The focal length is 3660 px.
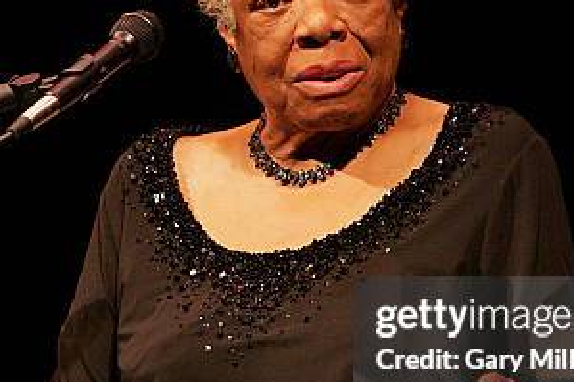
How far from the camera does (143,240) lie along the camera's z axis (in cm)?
558

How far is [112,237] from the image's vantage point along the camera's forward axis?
569 cm

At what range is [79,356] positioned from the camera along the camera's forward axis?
559 cm

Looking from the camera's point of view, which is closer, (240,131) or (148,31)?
(148,31)

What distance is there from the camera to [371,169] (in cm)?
542

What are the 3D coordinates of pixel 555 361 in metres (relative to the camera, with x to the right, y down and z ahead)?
(0.36, 0.23, 4.94)

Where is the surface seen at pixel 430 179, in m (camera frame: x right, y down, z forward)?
(0.21, -0.02, 5.26)

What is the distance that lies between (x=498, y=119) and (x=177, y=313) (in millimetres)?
547

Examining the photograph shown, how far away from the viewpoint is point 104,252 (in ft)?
18.6

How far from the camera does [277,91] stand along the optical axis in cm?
543

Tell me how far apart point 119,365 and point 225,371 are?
323 millimetres

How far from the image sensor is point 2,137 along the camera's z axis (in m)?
4.63

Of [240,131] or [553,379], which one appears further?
[240,131]

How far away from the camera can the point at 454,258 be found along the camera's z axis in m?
5.12

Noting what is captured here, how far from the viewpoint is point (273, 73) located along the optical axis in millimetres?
5403

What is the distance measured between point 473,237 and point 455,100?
20.4 inches

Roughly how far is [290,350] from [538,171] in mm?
439

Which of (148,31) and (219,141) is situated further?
(219,141)

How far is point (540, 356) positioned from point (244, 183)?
780mm

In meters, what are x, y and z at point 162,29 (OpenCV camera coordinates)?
(-0.17, -0.22, 4.94)

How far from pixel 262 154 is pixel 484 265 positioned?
2.04ft
